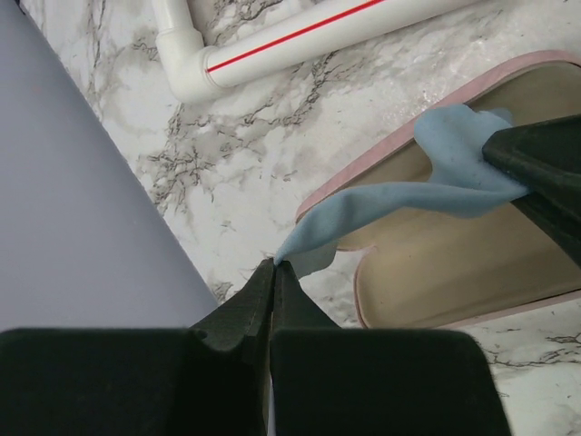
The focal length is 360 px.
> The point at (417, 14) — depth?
6.5 inches
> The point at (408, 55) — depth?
7.5 inches
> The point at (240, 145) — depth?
11.3 inches
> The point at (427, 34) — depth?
7.2 inches
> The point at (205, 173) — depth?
12.7 inches
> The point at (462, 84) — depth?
7.2 inches
